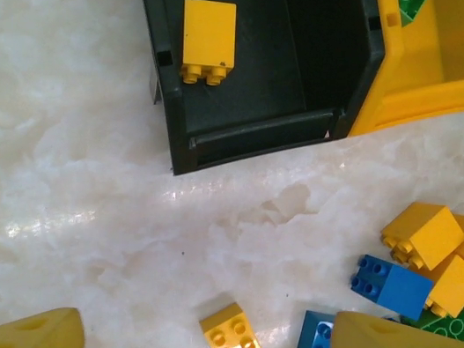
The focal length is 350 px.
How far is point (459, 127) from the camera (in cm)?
28.4
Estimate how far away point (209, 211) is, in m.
0.252
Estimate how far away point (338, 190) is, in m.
0.269
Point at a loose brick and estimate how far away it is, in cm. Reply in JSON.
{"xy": [232, 344], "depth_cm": 24.2}
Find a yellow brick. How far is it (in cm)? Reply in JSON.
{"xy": [209, 39], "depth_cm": 20.8}
